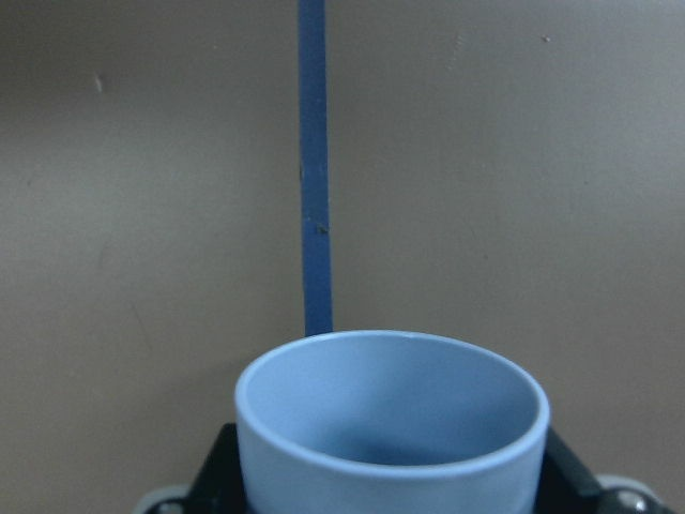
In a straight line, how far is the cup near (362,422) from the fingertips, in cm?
0.8
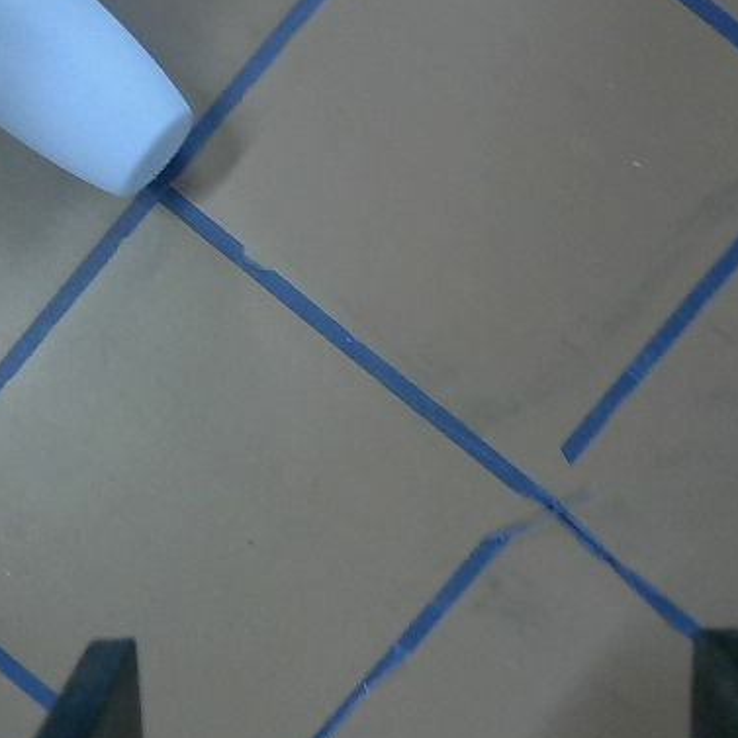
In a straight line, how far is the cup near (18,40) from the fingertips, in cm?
32.7
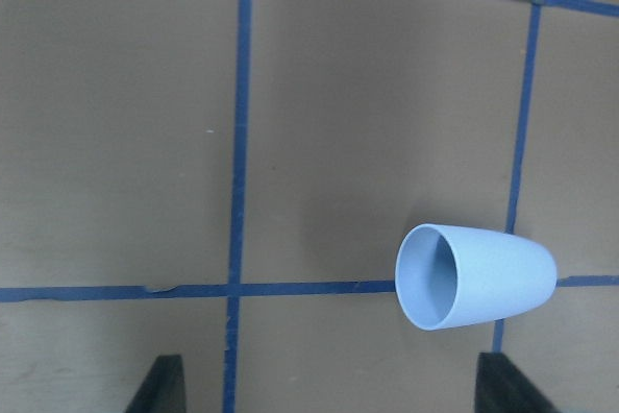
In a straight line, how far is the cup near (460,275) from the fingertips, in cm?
19.9
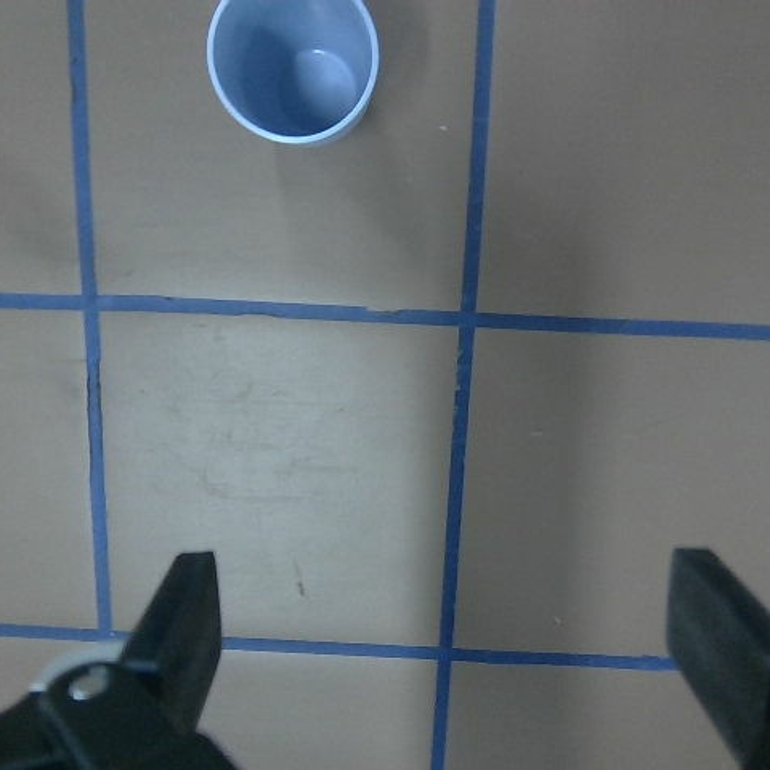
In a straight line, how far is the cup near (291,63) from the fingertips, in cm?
36.9
